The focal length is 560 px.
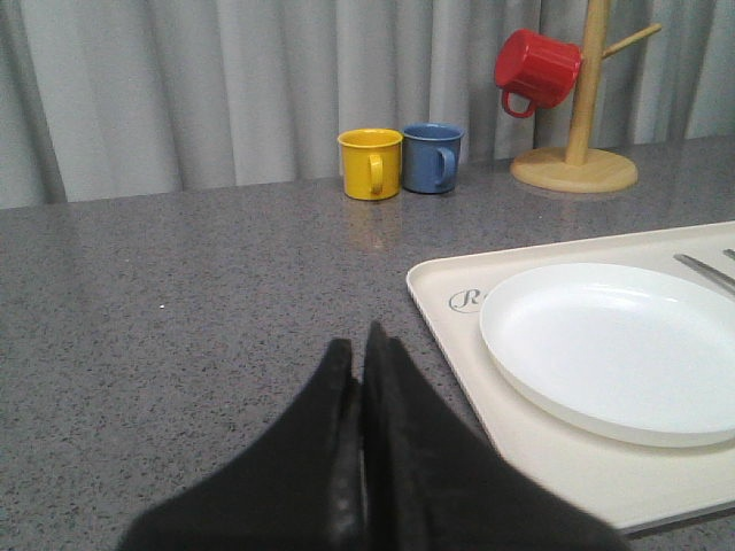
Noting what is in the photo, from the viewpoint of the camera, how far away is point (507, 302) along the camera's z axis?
42.3 centimetres

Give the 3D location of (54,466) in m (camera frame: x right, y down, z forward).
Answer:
(-0.171, 0.118, 0.310)

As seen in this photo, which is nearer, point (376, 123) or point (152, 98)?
point (152, 98)

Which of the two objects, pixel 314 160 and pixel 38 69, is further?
pixel 314 160

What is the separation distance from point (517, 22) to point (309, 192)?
33.9 centimetres

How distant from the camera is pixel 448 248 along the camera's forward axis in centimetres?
53.9

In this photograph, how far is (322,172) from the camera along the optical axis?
0.743 meters

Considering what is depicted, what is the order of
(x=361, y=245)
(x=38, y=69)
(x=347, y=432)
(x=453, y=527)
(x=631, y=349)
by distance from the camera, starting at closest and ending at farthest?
(x=453, y=527) → (x=347, y=432) → (x=631, y=349) → (x=361, y=245) → (x=38, y=69)

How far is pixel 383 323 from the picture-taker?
1.399 ft

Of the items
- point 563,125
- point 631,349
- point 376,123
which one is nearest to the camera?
point 631,349

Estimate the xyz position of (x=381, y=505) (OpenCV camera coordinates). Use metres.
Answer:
(0.002, 0.038, 0.084)

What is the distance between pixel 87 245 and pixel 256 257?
0.589 feet

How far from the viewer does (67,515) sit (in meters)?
0.282

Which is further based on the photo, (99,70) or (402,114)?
(402,114)

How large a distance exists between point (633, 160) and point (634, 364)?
473 mm

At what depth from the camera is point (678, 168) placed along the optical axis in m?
0.722

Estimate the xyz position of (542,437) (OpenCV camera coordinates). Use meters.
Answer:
(0.097, 0.105, 0.316)

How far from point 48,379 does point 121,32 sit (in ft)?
1.317

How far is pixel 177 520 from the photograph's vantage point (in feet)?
0.187

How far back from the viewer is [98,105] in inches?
25.21

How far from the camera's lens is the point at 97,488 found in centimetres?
29.6

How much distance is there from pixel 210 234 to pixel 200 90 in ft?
0.645
